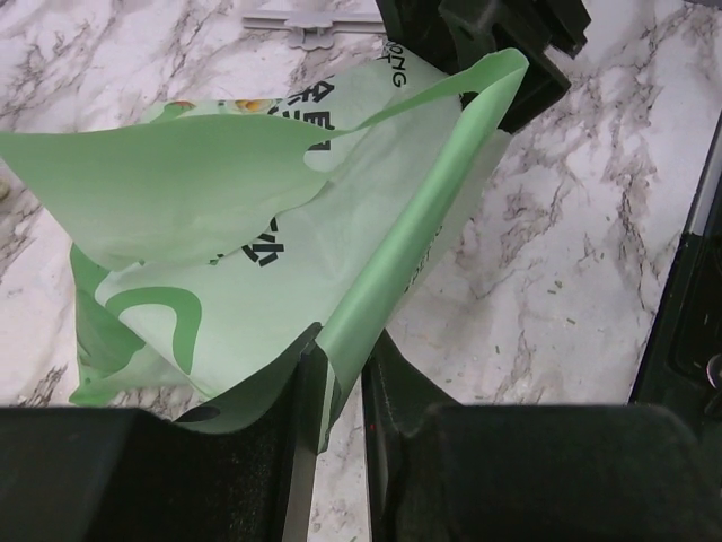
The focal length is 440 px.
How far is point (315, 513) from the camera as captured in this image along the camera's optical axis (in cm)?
29.0

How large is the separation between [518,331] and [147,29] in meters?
0.465

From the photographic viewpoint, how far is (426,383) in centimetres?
9.1

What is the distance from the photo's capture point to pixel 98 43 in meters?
0.448

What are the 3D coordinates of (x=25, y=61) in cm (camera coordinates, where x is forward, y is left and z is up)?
(44.6, 34.6, 21.9)

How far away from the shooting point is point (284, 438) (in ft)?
0.250

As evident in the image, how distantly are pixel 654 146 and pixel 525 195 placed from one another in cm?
12.2

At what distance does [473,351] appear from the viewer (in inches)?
12.58

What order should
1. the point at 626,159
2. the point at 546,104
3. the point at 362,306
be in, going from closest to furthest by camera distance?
the point at 362,306 < the point at 546,104 < the point at 626,159

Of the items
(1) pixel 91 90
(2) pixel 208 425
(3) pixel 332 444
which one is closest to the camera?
(2) pixel 208 425

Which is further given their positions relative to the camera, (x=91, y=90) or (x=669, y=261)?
(x=91, y=90)

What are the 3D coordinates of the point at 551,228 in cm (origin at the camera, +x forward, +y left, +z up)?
(34.9, -14.7, 3.8)

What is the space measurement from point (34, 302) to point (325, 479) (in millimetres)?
273

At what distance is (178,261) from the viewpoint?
0.194 m

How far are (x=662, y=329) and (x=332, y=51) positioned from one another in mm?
371

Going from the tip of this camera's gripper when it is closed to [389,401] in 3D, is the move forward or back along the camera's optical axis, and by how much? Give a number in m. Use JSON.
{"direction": "back", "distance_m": 0.068}

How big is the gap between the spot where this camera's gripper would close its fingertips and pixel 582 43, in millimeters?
172

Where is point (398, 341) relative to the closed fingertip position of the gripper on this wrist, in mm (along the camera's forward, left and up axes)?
(176, -32, -29)

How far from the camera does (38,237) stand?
37.4cm

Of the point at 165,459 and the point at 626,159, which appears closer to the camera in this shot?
the point at 165,459

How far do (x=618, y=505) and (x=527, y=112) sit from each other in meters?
0.233

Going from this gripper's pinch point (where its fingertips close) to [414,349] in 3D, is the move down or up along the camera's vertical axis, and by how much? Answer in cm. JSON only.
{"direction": "down", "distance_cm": 3.4}

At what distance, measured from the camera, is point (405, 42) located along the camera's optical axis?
0.208m

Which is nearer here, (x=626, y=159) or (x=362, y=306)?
(x=362, y=306)

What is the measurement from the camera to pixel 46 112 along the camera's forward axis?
16.58 inches

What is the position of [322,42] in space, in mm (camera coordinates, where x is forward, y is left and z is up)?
(425, 42, 227)

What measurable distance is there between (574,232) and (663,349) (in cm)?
10.5
